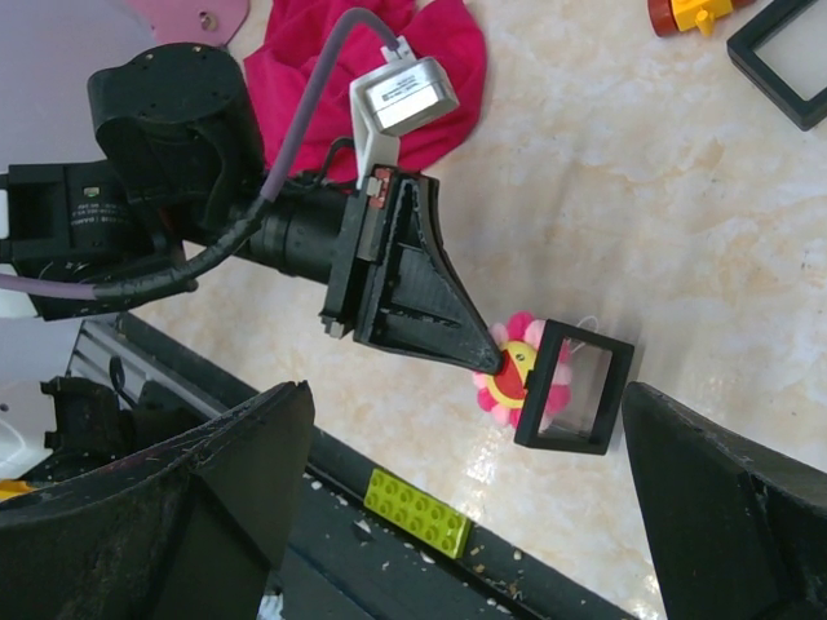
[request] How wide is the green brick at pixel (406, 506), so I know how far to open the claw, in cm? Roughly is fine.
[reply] 3 cm
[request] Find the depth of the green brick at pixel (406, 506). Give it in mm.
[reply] 427 mm
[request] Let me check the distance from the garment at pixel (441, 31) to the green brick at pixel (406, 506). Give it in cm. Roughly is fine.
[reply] 38 cm
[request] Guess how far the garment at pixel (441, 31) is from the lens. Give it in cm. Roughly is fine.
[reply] 45 cm
